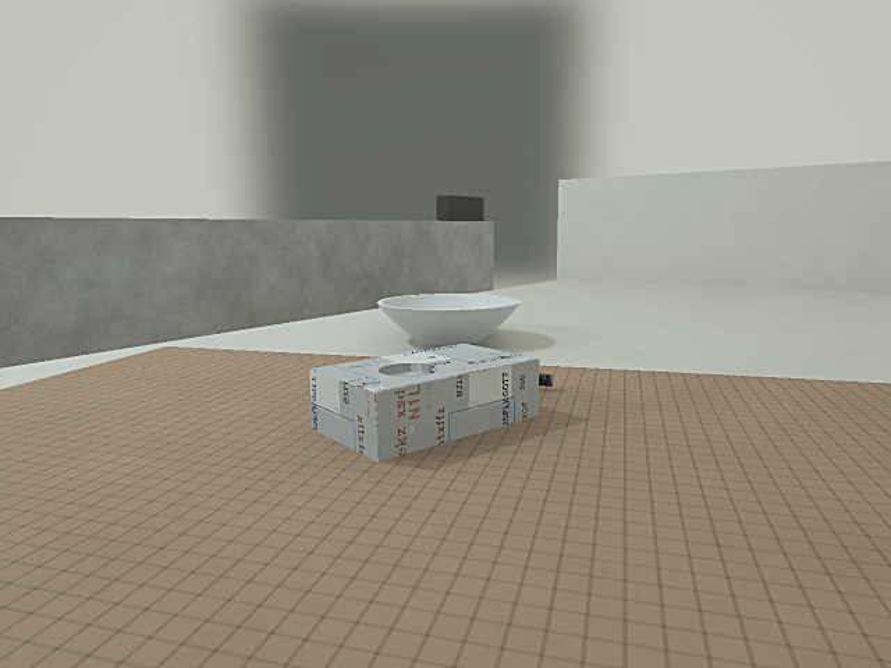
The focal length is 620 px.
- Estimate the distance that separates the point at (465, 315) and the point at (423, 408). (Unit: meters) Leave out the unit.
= 0.226
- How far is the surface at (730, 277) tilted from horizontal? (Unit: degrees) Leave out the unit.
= 90
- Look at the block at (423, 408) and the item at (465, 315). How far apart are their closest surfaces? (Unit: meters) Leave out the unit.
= 0.129
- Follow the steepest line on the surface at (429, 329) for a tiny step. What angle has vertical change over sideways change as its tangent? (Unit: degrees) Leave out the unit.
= 43
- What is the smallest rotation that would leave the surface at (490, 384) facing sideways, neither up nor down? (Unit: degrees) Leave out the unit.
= 0
